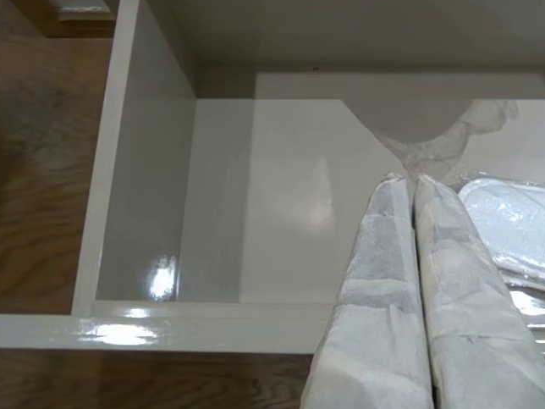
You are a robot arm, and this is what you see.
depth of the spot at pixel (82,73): 1182 millimetres
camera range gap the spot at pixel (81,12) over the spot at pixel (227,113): 574 millimetres
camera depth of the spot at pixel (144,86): 469 millimetres
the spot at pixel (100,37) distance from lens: 1200 millimetres
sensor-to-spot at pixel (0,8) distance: 1280 millimetres
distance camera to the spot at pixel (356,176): 547 millimetres
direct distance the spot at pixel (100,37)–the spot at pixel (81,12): 57 millimetres
